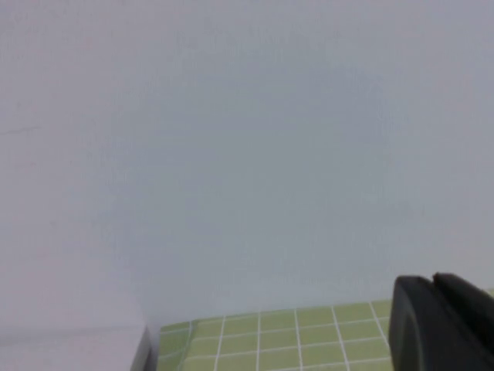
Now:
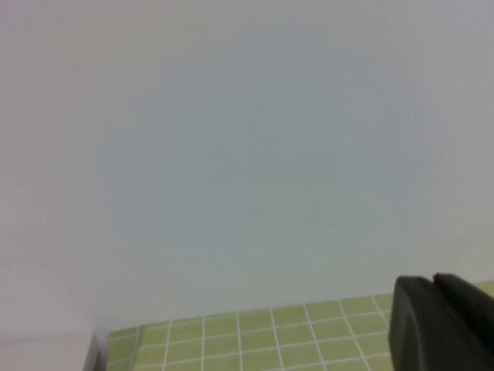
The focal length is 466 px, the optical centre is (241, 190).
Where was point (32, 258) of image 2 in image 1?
[86, 246]
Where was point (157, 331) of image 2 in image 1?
[209, 325]
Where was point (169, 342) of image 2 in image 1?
[222, 336]
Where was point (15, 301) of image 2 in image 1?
[67, 291]
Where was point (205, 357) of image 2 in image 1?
[261, 350]
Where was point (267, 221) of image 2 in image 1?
[325, 207]
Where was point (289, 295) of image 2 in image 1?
[350, 290]
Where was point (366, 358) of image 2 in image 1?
hidden
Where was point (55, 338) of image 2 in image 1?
[106, 332]
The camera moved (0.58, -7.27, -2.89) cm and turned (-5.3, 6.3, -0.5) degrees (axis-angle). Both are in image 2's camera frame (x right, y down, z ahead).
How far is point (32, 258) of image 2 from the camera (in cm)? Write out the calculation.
In image 1: (86, 246)
Lens distortion: small
With the camera's turn undone = (86, 246) rotated by (5.3, -6.3, 0.5) degrees = (28, 202)
Parallax in y = 202 - 258 = -56 px
Pixels from centre = 202 - 190 = 12 px
Depth = (focal length · move down - pixels from centre · move ahead) / parallax = (466 · (-7.27) - 12 · (-2.89)) / (-56) = (-3387.82 - (-34.68)) / (-56) = -3353.14 / (-56) = 59.9 cm
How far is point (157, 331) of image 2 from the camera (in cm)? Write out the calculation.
In image 1: (209, 325)
Lens distortion: small
With the camera's turn undone = (209, 325) rotated by (5.3, -6.3, 0.5) degrees = (157, 280)
Parallax in y = 280 - 331 = -51 px
Pixels from centre = 280 - 190 = 90 px
Depth = (focal length · move down - pixels from centre · move ahead) / parallax = (466 · (-7.27) - 90 · (-2.89)) / (-51) = (-3387.82 - (-260.1)) / (-51) = -3127.72 / (-51) = 61.3 cm
